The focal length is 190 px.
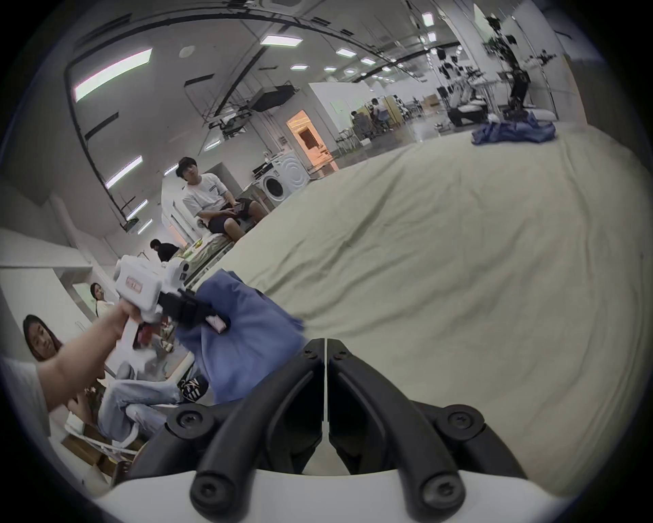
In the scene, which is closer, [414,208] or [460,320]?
[460,320]

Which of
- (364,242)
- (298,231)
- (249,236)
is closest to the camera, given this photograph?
(364,242)

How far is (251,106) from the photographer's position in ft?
16.671

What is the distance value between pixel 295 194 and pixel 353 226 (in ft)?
3.080

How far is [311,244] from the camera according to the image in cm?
46.3

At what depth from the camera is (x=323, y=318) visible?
0.259m

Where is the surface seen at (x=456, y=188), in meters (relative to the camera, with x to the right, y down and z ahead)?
(0.267, -0.151, 0.323)

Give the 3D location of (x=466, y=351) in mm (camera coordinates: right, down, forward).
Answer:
(125, 80, 131)

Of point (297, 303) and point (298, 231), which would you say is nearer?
point (297, 303)

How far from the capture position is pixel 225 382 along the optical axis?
19.8 centimetres

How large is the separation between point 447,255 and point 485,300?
8.6cm

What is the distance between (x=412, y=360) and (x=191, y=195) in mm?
2122

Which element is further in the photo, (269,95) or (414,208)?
(269,95)

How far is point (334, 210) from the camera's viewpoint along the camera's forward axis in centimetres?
57.4

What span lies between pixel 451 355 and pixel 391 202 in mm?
362

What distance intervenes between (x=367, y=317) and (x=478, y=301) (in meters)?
0.129

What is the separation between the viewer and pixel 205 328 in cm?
26.2

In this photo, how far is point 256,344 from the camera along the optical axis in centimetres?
23.6

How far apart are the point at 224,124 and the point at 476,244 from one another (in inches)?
336.88

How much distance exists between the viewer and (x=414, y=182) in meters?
0.443

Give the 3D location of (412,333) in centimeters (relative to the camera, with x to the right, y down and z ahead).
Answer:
(8.7, 7.3, 17.7)

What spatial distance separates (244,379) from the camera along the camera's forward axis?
20.4cm

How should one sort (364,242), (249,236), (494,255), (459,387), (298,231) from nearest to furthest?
(459,387), (494,255), (364,242), (298,231), (249,236)
